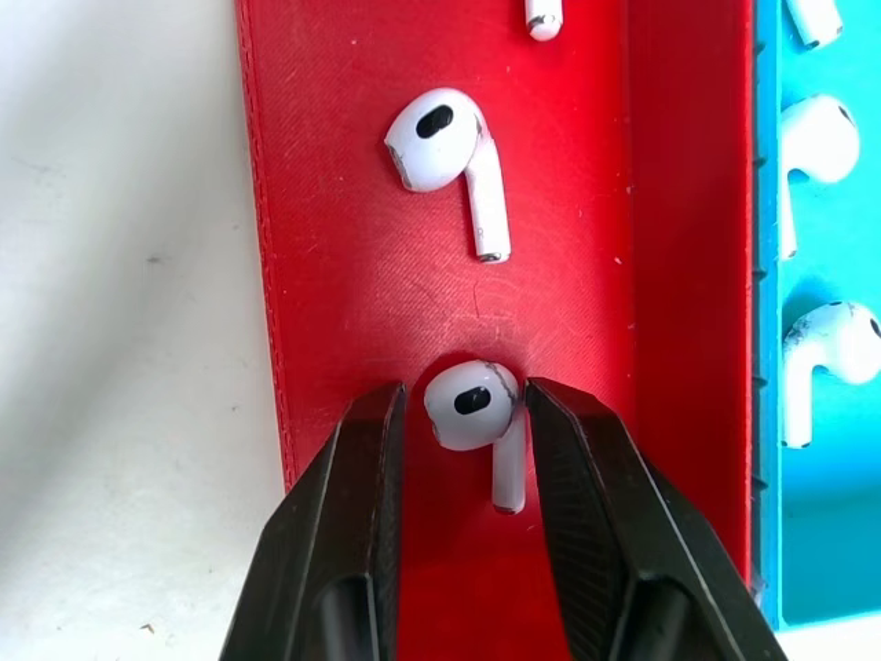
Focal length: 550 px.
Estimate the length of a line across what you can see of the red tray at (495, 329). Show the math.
Actual span ≈ 8.5 cm
Edge pixels: (270, 329), (749, 329)
Span in the image = 749 - 270 = 479 px
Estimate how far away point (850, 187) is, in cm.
12.1
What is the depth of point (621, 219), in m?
0.113
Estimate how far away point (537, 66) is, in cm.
10.7
